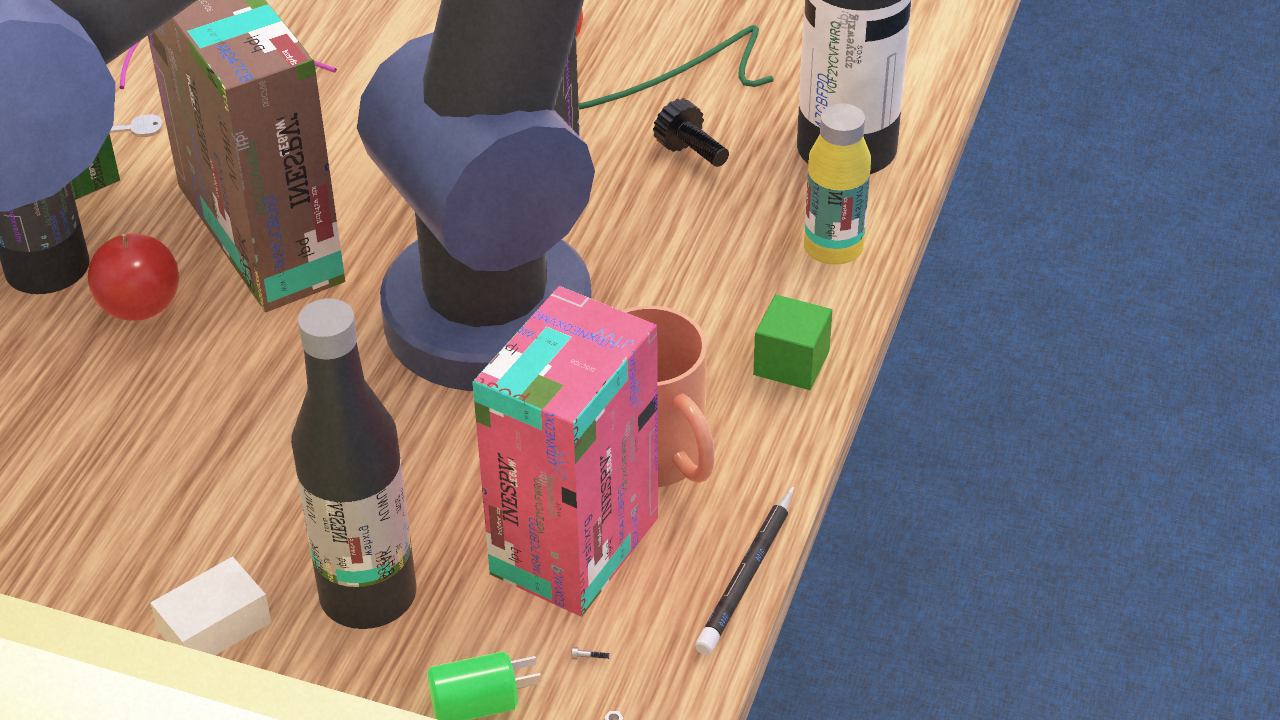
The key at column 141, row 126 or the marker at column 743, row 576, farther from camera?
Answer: The key lies farther out.
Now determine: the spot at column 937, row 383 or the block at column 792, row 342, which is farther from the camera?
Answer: The spot at column 937, row 383, by depth.
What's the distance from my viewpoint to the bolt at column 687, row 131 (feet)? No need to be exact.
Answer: 5 ft.
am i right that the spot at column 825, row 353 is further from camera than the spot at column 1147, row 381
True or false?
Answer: false
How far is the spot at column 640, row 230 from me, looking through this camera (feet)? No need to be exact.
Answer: The camera is 5 ft from the spot at column 640, row 230.
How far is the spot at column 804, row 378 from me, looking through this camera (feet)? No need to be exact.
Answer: The depth is 5 ft.
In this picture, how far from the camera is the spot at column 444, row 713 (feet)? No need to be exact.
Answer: Roughly 4 ft from the viewpoint.
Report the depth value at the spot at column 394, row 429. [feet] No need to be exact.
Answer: Depth: 4 ft.
